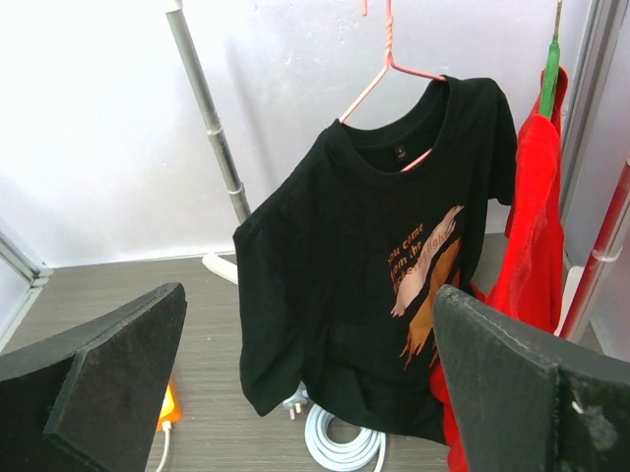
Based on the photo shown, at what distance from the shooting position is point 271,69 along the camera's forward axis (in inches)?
25.77

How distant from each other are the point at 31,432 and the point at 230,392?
67.0 centimetres

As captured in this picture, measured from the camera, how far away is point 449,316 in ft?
0.429

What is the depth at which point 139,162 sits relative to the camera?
80.0 cm

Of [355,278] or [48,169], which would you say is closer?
[355,278]

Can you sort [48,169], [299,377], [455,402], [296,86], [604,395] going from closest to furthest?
[604,395], [455,402], [299,377], [296,86], [48,169]

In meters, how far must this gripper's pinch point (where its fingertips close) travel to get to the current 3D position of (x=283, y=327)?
0.286

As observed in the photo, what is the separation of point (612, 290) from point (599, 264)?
9.48 inches

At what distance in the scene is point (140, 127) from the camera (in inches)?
29.33

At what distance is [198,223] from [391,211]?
538 mm

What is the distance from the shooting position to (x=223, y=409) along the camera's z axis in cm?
67.4

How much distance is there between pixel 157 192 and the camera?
33.31 inches

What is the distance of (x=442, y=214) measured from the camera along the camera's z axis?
551mm

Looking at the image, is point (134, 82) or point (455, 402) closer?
point (455, 402)

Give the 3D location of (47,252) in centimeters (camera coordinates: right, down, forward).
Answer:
(-64.3, 3.9, 101.3)

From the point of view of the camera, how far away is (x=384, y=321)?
51.9 centimetres

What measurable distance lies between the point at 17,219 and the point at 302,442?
0.800 metres

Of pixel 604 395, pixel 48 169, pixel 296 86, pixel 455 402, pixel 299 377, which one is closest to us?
pixel 604 395

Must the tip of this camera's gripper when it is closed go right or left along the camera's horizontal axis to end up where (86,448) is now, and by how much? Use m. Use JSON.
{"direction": "left", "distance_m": 0.044}

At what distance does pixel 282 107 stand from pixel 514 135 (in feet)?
1.164

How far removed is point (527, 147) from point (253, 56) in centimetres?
47.2

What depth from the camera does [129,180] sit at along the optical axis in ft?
2.725

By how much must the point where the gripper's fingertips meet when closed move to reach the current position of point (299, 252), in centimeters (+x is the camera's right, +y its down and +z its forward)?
(-1.1, -0.5, 25.4)

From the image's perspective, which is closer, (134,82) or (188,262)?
(134,82)

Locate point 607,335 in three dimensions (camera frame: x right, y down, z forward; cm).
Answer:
(44.3, 15.1, 63.8)

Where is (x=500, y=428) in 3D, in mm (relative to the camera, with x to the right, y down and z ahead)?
(42, 44, 96)

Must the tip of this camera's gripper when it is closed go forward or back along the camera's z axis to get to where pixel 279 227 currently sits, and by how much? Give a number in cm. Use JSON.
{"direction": "forward", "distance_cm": 23.1}
